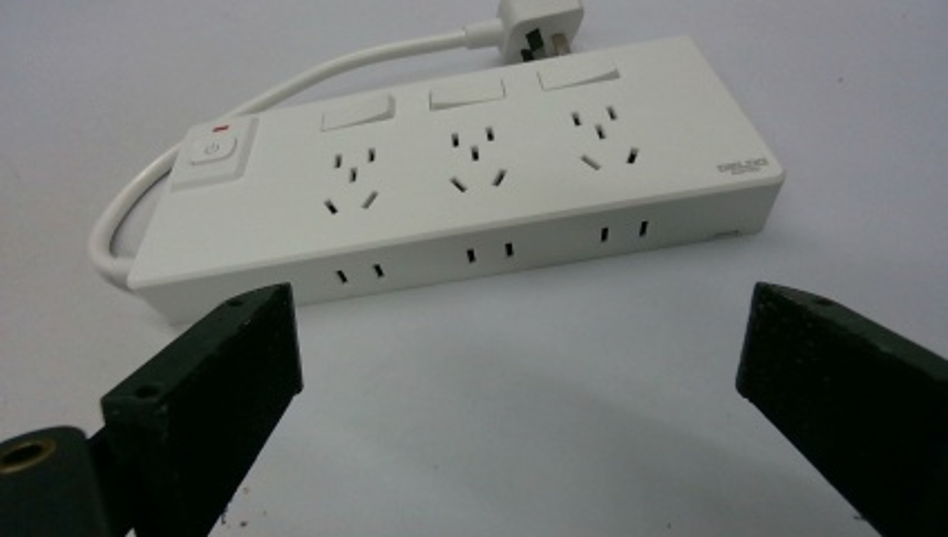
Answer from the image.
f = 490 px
- Okay, and how long is the power strip seen at x=591, y=155? Measure in inches. Leave out the unit.
= 8.2
- How far does the power strip seen at x=591, y=155 lie from the point of view of this shot? Measure in inches. Leave out the unit.
= 6.4
